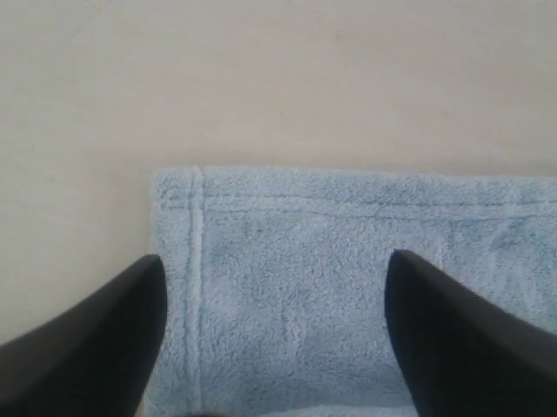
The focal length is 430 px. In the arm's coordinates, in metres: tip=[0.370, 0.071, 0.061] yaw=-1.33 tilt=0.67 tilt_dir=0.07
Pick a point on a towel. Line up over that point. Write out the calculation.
Towel: at (305, 278)
Where the gripper would land: (258, 310)
Gap right in the picture ≈ 0.021 m
Gap up in the picture ≈ 0.014 m
Picture right, in the arm's axes = (cos(yaw), sin(yaw)) = (cos(-1.33), sin(-1.33)) = (0.238, -0.971)
Picture up, in the arm's axes = (-sin(yaw), cos(yaw)) = (0.971, 0.238)
Move = gap right × picture right + gap up × picture up = 0.021 × (0.238, -0.971) + 0.014 × (0.971, 0.238) = (0.019, -0.017) m
New position = tip + move = (0.370, 0.071) + (0.019, -0.017) = (0.389, 0.054) m
Length of the move = √(0.019² + (-0.017)²) = 0.025 m
Lined up to begin with (within 0.02 m)? 0.025 ≥ 0.02, so no
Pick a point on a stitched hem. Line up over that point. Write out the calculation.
Stitched hem: at (196, 261)
Where the gripper would land: (258, 310)
Gap right in the picture ≈ -0.029 m
Gap up in the picture ≈ 0.021 m
Picture right, in the arm's axes = (cos(yaw), sin(yaw)) = (cos(-1.33), sin(-1.33)) = (0.238, -0.971)
Picture up, in the arm's axes = (-sin(yaw), cos(yaw)) = (0.971, 0.238)
Move = gap right × picture right + gap up × picture up = -0.029 × (0.238, -0.971) + 0.021 × (0.971, 0.238) = (0.013, 0.033) m
New position = tip + move = (0.370, 0.071) + (0.013, 0.033) = (0.383, 0.104) m
Length of the move = √(0.013² + 0.033²) = 0.035 m
Lined up to begin with (within 0.02 m)? 0.035 ≥ 0.02, so no
